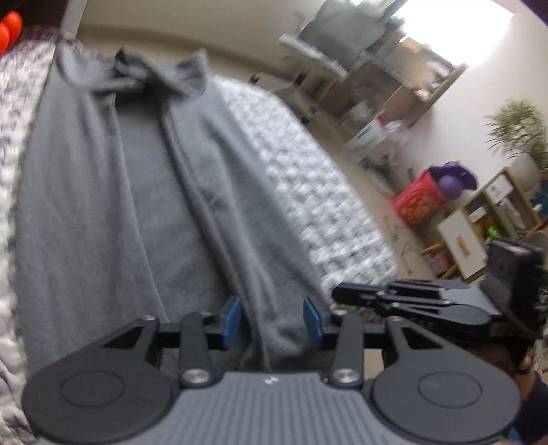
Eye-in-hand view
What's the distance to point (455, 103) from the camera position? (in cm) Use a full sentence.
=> From where the picture was taken, point (455, 103) is about 134.0cm away.
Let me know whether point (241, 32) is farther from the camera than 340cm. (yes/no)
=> No
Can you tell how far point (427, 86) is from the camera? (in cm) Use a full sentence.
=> Along the camera's viewing axis, point (427, 86) is 150.4cm out.
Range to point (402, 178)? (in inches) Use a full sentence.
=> In this image, the depth of point (402, 178) is roughly 68.8in.
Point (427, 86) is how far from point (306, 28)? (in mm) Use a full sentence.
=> Going straight from point (306, 28) to point (427, 86) covers 1059mm.
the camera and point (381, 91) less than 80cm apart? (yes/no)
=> No
